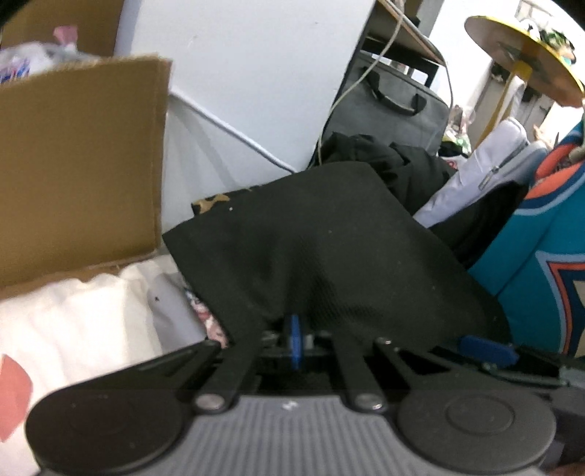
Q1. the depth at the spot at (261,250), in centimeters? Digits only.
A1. 18.3

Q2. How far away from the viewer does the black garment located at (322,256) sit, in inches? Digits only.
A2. 7.3

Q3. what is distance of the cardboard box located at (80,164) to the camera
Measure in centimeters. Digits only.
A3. 15.0

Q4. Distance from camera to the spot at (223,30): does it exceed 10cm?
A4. Yes.

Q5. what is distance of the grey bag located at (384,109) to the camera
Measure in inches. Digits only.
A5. 15.8

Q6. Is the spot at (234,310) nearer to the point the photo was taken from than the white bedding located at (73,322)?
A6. Yes.

